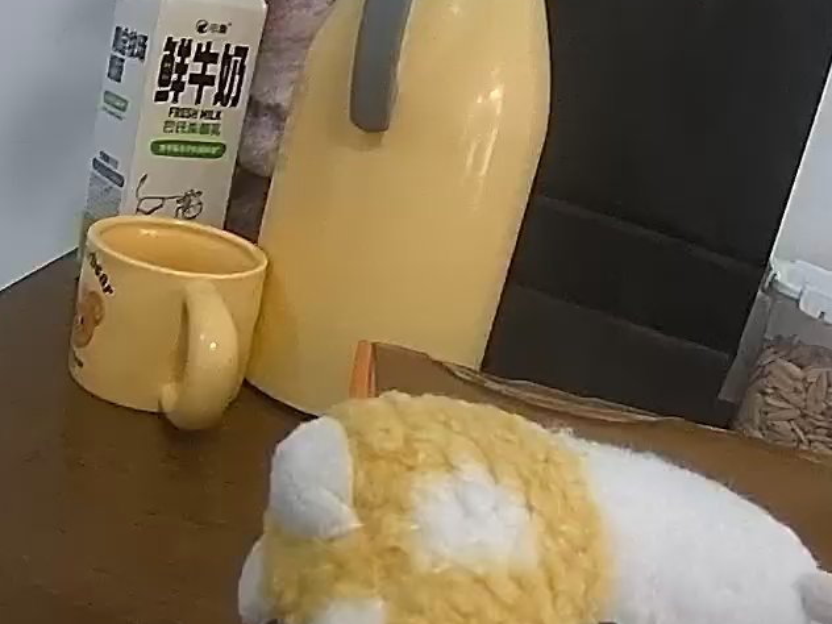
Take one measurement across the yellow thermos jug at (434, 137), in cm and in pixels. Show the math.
True size ~ 12.9 cm
Edges: (295, 100), (535, 164)
Size in pixels = sqrt((535 - 295)**2 + (164 - 100)**2) = 248 px
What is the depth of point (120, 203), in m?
0.558
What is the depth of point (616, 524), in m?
0.155
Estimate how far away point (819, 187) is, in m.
0.701
